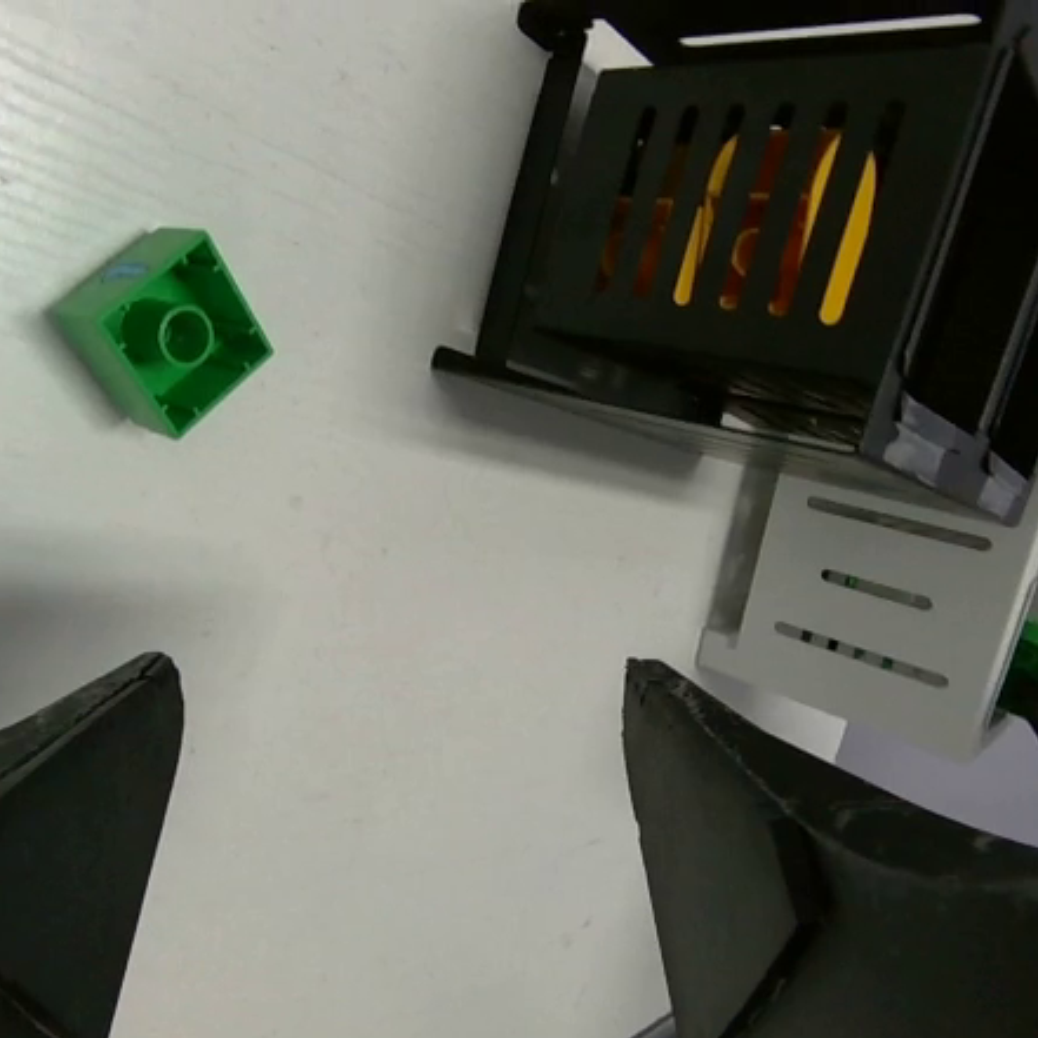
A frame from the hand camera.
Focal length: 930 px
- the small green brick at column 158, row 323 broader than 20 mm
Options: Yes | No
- Yes
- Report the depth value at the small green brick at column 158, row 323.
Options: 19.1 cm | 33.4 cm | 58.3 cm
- 19.1 cm
